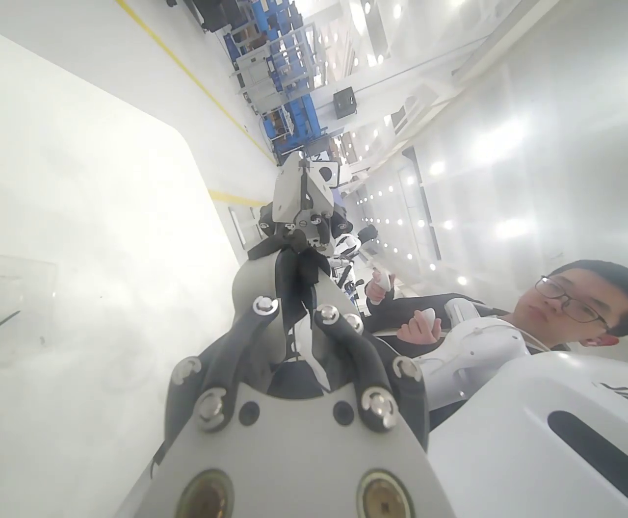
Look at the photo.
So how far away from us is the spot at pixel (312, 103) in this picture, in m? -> 4.80 m
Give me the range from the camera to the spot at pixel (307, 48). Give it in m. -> 4.44 m
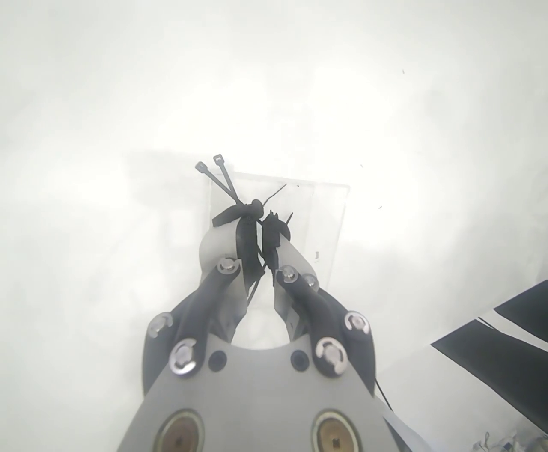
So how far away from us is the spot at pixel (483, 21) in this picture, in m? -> 0.16 m
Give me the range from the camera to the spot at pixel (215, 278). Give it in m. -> 0.09 m
